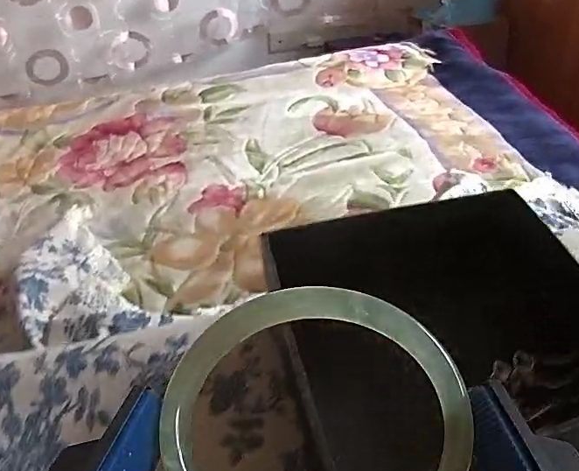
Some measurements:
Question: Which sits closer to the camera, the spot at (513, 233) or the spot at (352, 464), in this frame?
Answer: The spot at (352, 464)

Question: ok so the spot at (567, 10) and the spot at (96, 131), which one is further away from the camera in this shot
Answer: The spot at (567, 10)

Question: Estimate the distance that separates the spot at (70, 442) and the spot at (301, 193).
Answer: 67.7 centimetres

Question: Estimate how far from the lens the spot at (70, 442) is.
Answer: 22.1 centimetres

